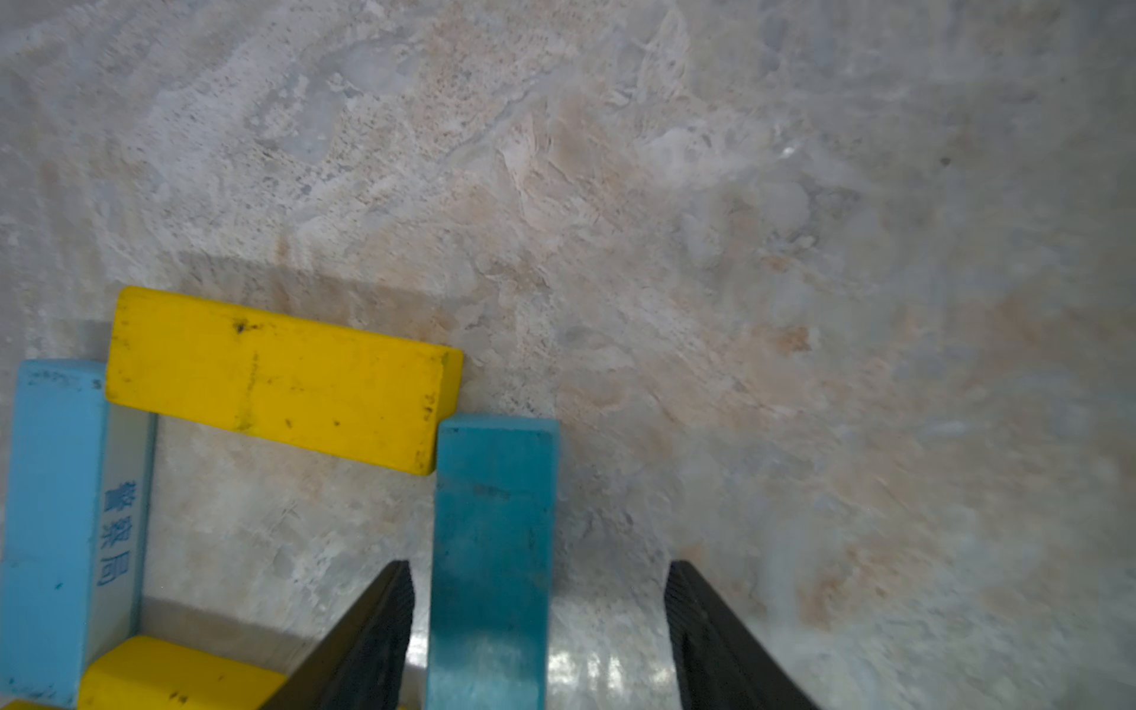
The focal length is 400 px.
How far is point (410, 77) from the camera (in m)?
0.112
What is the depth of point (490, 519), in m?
0.095
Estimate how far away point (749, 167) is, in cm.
10.3
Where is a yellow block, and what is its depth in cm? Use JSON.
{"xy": [325, 388], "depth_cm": 9.9}
